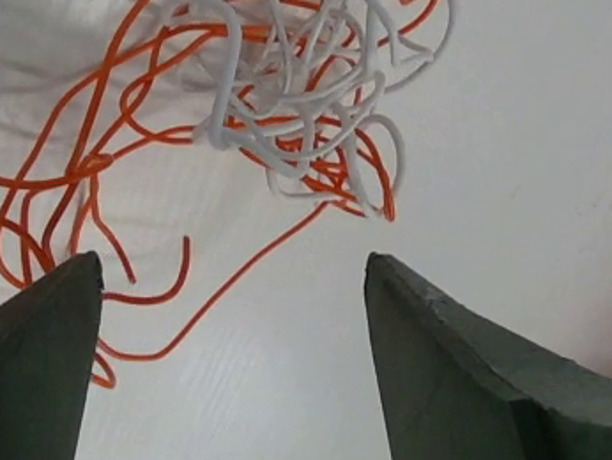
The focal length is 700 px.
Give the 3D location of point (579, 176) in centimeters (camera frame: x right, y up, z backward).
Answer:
(13.3, 2.7, -35.1)

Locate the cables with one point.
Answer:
[271, 53]

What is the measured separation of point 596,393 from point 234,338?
19.4cm

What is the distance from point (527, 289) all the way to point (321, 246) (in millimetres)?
163

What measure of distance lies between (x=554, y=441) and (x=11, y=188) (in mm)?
153

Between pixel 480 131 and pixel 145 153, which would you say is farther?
pixel 480 131

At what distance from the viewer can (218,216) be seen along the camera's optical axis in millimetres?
226

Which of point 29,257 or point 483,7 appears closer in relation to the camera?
point 29,257

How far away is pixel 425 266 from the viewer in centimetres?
31.1

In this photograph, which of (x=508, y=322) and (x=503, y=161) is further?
(x=508, y=322)

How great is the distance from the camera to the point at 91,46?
0.563ft

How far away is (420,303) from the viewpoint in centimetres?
11.3

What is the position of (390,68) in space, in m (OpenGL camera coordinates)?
(0.028, 0.055, -0.236)

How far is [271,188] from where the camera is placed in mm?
227

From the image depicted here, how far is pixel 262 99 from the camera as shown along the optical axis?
198 mm

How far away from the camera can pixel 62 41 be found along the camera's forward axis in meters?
0.17

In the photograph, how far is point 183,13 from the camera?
0.18m

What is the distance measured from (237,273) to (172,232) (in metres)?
0.03
